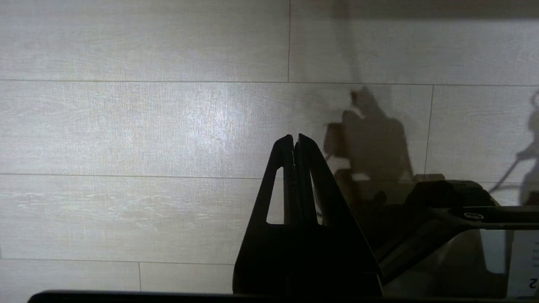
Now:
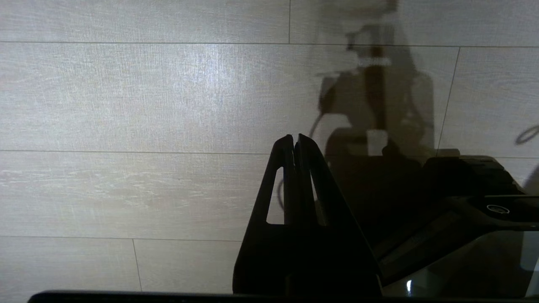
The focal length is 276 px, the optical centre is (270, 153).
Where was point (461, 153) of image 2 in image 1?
[446, 178]
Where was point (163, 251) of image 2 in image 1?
[167, 275]
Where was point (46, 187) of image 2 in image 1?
[64, 209]
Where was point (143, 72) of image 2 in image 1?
[163, 105]
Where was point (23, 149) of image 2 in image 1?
[48, 173]
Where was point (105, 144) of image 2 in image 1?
[123, 169]
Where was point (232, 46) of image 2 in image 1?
[240, 84]
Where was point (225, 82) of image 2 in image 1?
[233, 114]
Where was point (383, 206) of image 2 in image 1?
[378, 229]
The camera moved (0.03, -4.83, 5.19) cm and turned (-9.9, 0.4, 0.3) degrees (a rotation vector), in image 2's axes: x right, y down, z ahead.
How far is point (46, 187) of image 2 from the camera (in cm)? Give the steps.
Match in image 1: (64, 209)
Lens distortion: small
Corrected for the turn = (64, 209) rotated by (9.9, -0.4, -0.3) degrees = (65, 162)
Shift in y = 162 - 187 = -25 px
Pixels from centre = 162 - 153 = 9 px
Depth = (focal length × move down - pixels from centre × move ahead) / shift = (276 × (-4.83) - 9 × 5.19) / (-25) = (-1333.08 - 46.71) / (-25) = -1379.79 / (-25) = 55.2 cm
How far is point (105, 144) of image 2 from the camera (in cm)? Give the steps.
Match in image 1: (123, 169)
Lens distortion: small
Corrected for the turn = (123, 169) rotated by (9.9, -0.4, -0.3) degrees = (120, 122)
Shift in y = 122 - 144 = -22 px
Pixels from centre = 122 - 153 = -31 px
Depth = (focal length × move down - pixels from centre × move ahead) / shift = (276 × (-4.83) - (-31) × 5.19) / (-22) = (-1333.08 - (-160.89)) / (-22) = -1172.19 / (-22) = 53.3 cm
